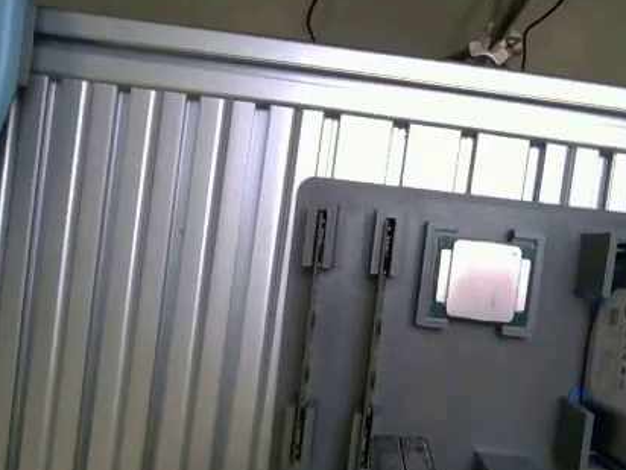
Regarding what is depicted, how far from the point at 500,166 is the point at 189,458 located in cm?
24.5

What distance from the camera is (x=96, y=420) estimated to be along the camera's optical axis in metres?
0.346

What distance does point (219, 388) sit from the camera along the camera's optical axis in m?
0.342

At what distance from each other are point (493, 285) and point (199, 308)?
165 millimetres

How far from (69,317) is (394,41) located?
1008mm

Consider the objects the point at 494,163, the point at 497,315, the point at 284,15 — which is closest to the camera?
the point at 497,315

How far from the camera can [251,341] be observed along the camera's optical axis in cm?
34.2

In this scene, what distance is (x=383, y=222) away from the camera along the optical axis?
0.327m

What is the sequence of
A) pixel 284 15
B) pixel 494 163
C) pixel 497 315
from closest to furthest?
pixel 497 315
pixel 494 163
pixel 284 15

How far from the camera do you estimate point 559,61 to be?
1185 mm

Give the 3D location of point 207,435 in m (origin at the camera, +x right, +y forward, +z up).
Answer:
(-0.061, 0.341, -0.116)

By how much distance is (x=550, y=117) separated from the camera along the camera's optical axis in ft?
1.111

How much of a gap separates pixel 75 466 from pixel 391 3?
109.1cm

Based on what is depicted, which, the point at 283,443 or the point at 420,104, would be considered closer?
the point at 283,443

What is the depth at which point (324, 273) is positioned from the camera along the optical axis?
13.19 inches

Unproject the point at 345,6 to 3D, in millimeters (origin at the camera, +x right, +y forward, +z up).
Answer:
(67, 1220, 451)

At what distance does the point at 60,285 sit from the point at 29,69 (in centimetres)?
12.4

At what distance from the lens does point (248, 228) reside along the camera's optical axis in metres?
0.347

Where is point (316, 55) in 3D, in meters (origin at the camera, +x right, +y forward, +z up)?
(0.003, 0.347, 0.101)

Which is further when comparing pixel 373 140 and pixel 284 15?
pixel 284 15

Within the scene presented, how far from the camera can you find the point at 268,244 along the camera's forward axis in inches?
13.53

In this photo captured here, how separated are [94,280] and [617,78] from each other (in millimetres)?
1156
